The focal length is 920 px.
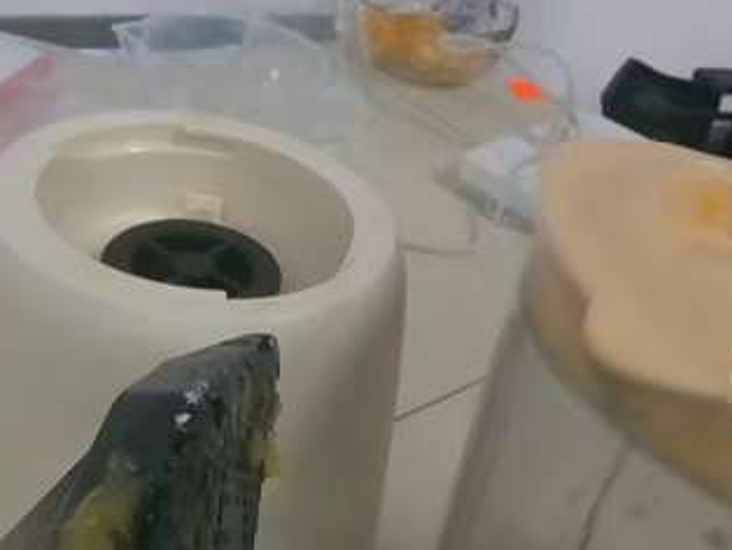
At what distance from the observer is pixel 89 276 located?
0.657 feet

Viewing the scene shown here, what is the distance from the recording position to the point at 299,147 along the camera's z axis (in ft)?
0.889

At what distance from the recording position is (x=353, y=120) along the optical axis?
2.142 ft

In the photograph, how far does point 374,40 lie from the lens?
776 mm

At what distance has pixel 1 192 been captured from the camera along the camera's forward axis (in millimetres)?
217

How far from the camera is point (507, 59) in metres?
0.856

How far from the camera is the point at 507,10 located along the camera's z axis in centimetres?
82.1

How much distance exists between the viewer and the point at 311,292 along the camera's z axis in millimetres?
207

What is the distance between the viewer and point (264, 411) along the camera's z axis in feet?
0.342
